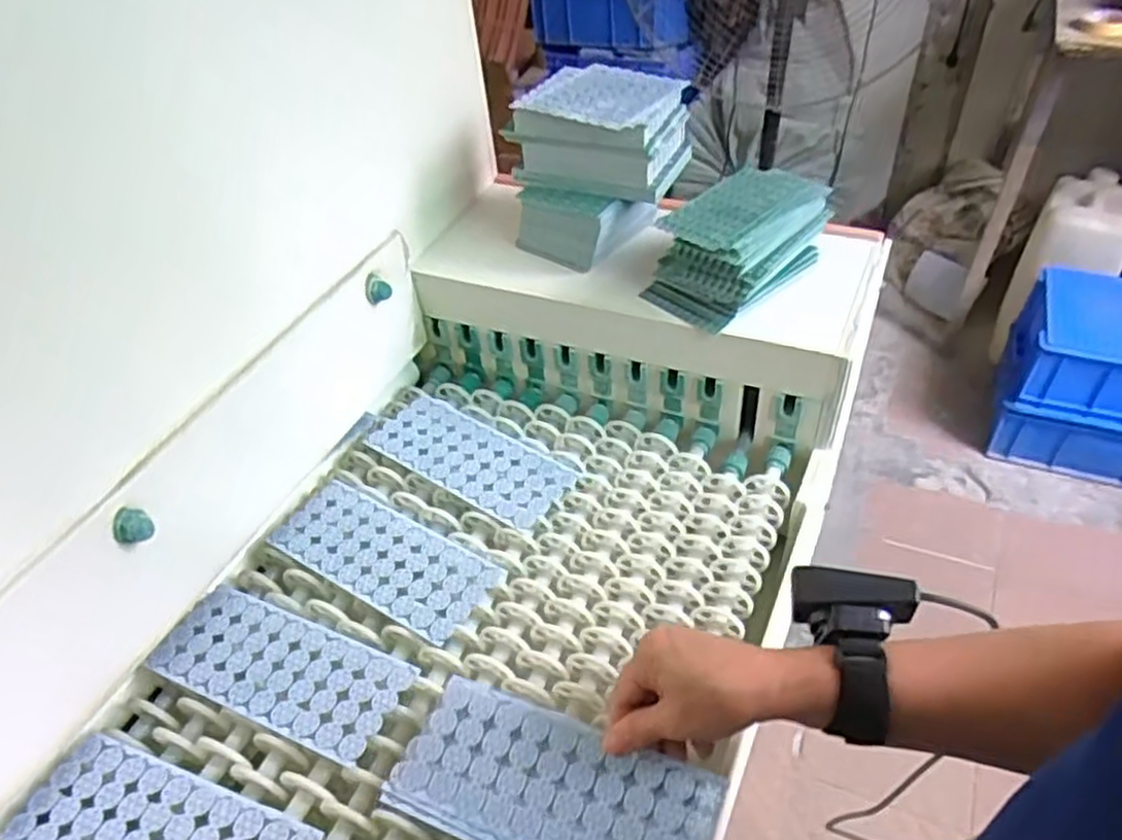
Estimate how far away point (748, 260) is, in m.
0.636
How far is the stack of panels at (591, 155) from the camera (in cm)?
72.7
